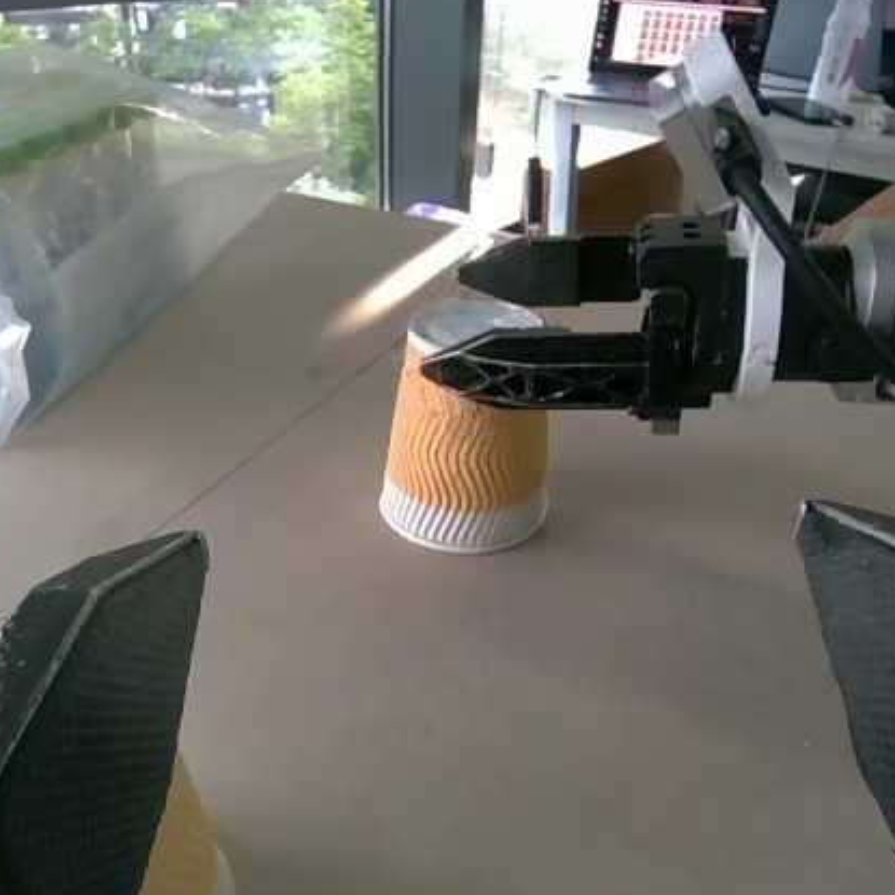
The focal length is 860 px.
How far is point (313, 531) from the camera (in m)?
0.361
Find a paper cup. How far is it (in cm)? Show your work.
Position in the image: (464, 462)
Edge pixels: (393, 427), (546, 427)
Apparent span = 546 − 393 = 153 px
Physical span ≈ 6.3 cm
Distance from the camera = focal length × physical span ÷ apparent span = 860 × 6.3 ÷ 153 = 35.4 cm
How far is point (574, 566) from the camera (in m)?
0.344
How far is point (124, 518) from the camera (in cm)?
36.5
